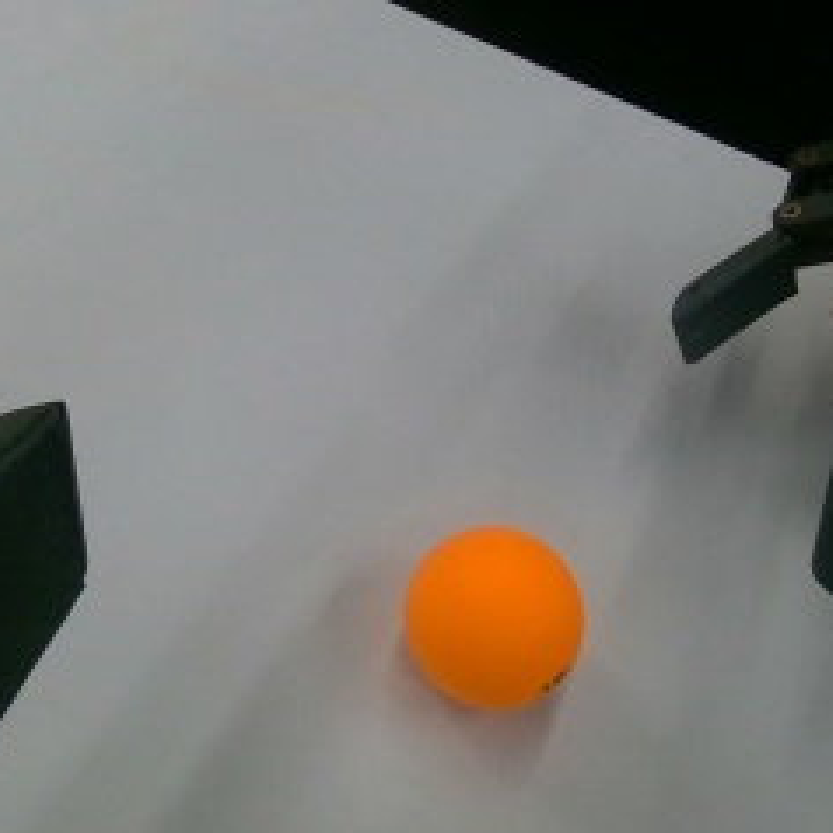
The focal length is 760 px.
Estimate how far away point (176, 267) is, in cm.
25.3
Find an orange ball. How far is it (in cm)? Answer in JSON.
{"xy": [495, 603], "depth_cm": 15.8}
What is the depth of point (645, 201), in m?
0.336
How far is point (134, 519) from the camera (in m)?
0.193
